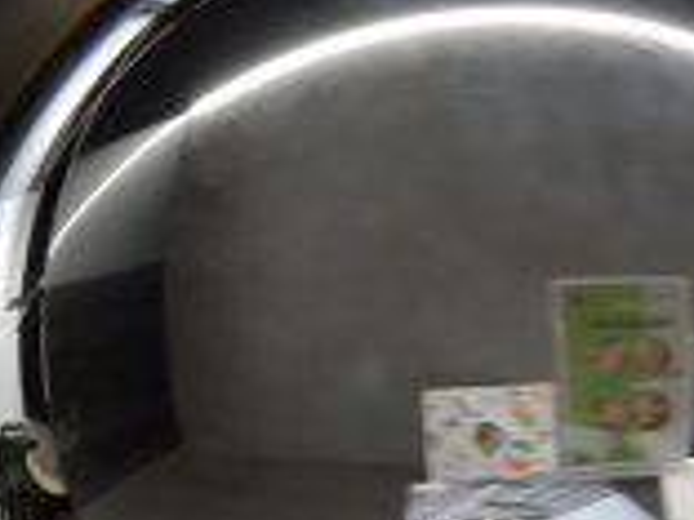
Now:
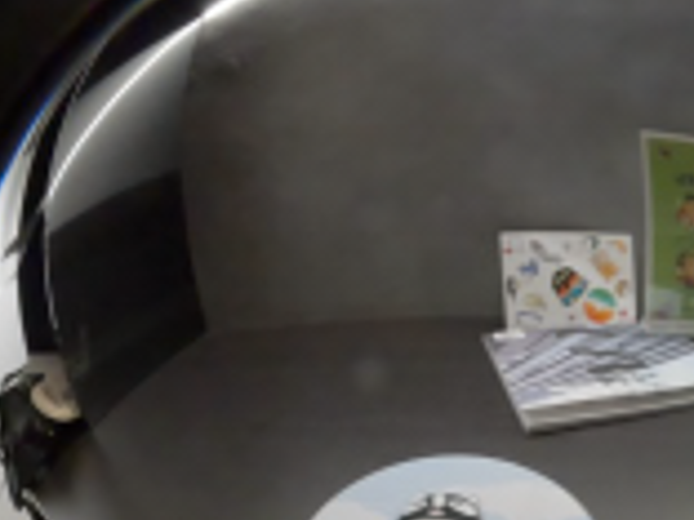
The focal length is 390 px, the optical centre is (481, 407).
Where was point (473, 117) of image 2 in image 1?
[405, 273]
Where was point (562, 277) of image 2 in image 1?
[481, 432]
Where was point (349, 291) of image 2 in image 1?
[299, 432]
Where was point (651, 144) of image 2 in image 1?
[564, 292]
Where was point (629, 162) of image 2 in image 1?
[549, 310]
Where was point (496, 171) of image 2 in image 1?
[424, 327]
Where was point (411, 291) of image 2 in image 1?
[352, 437]
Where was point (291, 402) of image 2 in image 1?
out of view
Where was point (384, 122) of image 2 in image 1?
[330, 274]
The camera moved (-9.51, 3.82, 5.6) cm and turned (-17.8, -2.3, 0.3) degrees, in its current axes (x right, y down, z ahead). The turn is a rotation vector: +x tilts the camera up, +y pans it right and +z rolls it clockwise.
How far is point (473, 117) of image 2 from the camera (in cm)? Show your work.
Match in image 1: (405, 273)
Lens distortion: too large to triangulate
Estimated depth ≈ 48.0 cm
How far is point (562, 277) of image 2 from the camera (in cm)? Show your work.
Match in image 1: (481, 432)
Lens distortion: too large to triangulate
Estimated depth ≈ 55.9 cm
